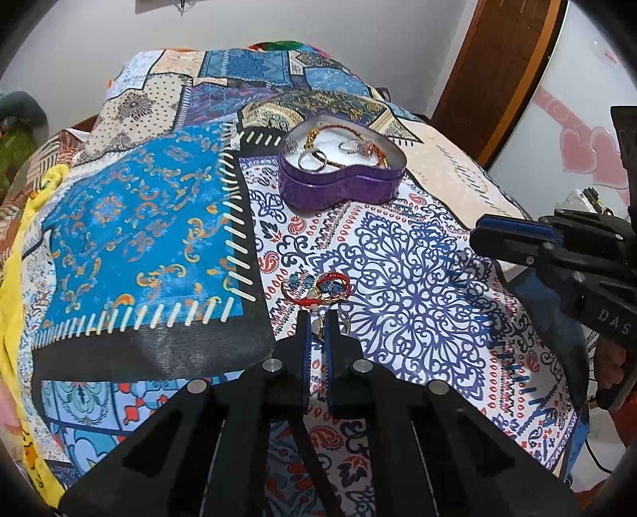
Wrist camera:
<question>Check whether the distance from the camera to the purple heart-shaped tin at pixel (340,175) is below 89 mm.</question>
<answer>no</answer>
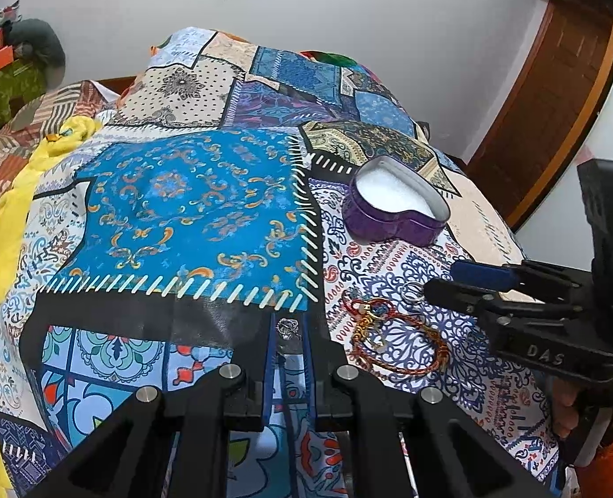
<question>Check whether the distance from the camera to the spot at pixel (291,163) is below 400 mm.</question>
<answer>yes</answer>
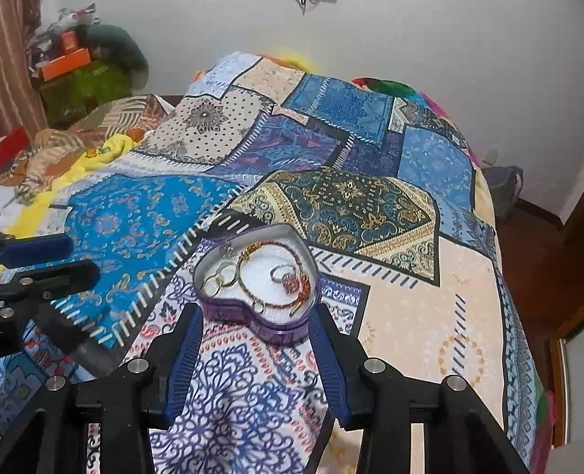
<question>Check whether the distance from the camera to the reddish stone at pixel (288,280) is below 500 mm.</question>
<answer>yes</answer>
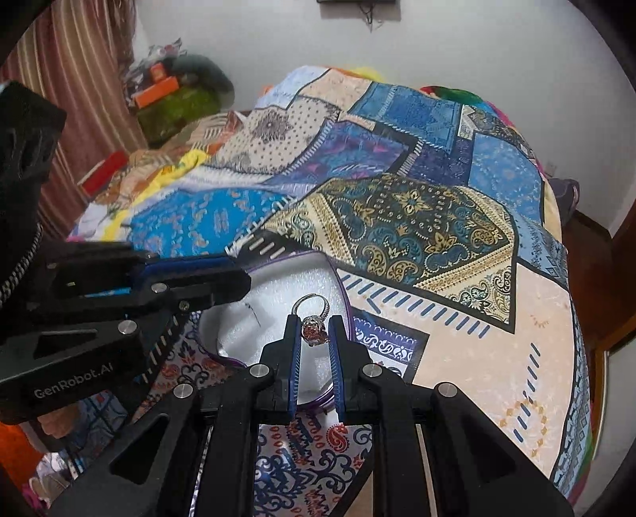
<question>Check whether the distance from the camera to the open heart-shaped box at pixel (274,289) is below 98 mm.</question>
<answer>no</answer>
